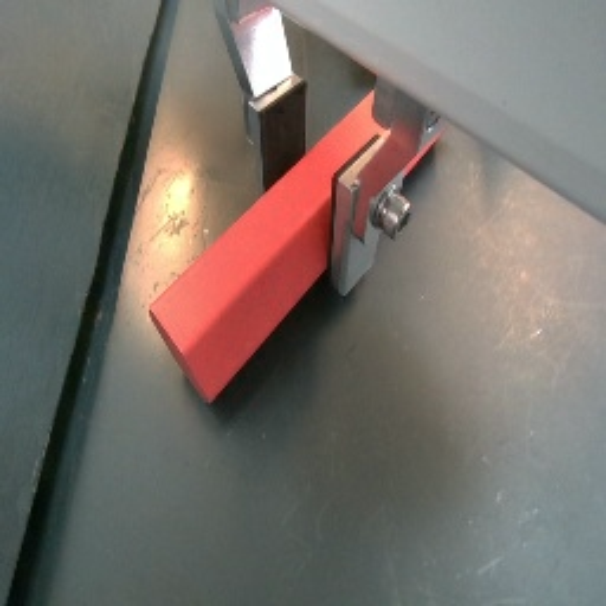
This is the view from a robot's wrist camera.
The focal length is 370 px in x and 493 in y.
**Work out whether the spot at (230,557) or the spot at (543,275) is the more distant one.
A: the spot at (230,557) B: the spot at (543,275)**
B: the spot at (543,275)

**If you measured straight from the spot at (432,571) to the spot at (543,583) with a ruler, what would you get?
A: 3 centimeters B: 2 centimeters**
A: 3 centimeters

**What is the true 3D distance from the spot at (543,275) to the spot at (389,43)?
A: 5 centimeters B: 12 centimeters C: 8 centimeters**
B: 12 centimeters

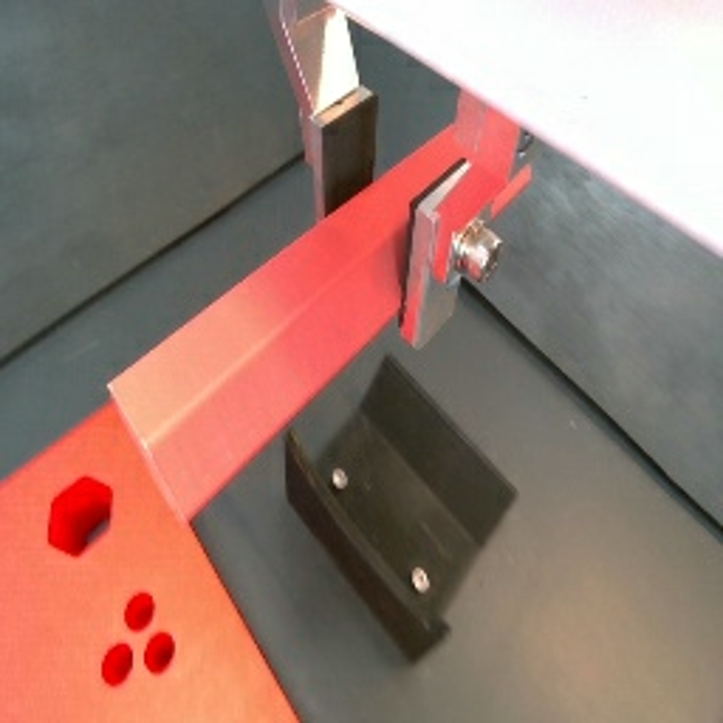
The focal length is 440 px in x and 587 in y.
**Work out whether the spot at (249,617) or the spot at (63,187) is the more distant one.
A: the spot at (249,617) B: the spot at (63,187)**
B: the spot at (63,187)

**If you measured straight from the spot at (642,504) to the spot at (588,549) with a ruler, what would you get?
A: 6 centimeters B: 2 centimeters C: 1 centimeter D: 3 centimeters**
A: 6 centimeters

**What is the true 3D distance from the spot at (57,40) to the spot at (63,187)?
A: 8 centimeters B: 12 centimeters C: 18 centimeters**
A: 8 centimeters

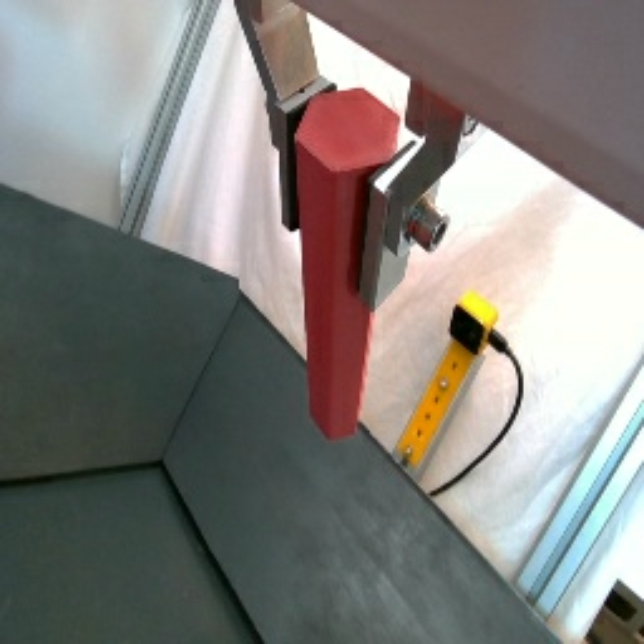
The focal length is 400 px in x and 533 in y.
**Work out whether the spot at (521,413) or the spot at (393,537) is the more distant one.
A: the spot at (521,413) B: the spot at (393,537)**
A: the spot at (521,413)

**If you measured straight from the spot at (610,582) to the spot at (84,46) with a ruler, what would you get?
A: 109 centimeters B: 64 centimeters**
A: 109 centimeters

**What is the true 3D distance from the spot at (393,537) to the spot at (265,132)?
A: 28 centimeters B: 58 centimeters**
B: 58 centimeters

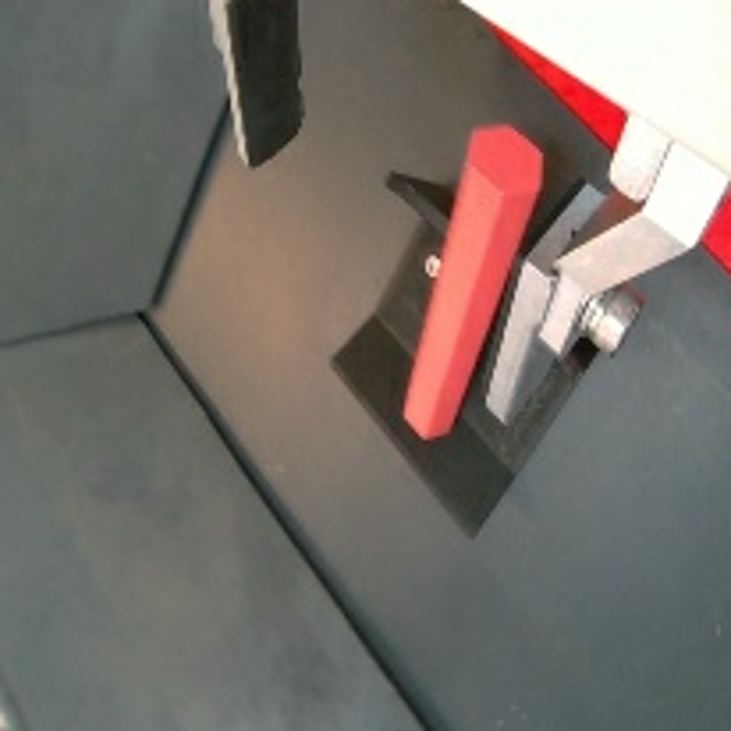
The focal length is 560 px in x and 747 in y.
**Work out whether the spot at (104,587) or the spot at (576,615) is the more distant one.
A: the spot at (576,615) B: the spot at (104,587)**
B: the spot at (104,587)

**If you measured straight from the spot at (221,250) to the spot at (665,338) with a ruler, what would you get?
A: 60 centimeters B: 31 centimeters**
B: 31 centimeters

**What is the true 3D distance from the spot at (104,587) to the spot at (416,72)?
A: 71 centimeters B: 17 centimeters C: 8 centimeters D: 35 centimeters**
D: 35 centimeters

